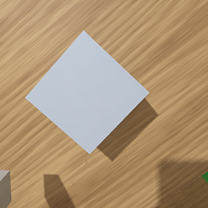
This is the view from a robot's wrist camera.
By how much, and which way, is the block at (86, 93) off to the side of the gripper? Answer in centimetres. 1.5 centimetres left.
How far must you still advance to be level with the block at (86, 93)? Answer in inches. About 0.3 inches.
